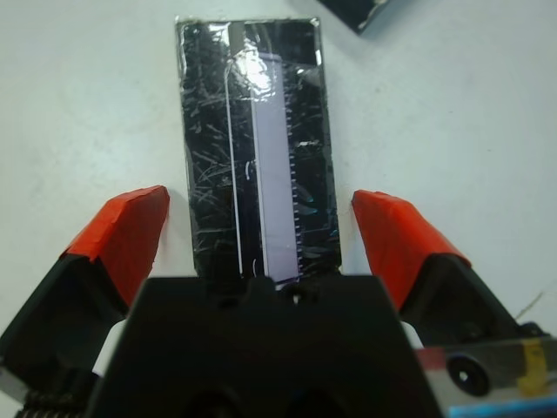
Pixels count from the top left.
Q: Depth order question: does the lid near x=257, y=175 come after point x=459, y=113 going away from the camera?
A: No.
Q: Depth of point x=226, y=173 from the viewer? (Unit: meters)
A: ~0.104 m.
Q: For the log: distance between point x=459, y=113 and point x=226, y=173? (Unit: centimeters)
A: ~12.8 cm.
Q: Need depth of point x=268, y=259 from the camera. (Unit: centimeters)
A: ~10.4 cm.
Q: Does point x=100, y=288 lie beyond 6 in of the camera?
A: No.
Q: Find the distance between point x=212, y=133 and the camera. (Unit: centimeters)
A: ~10.4 cm.
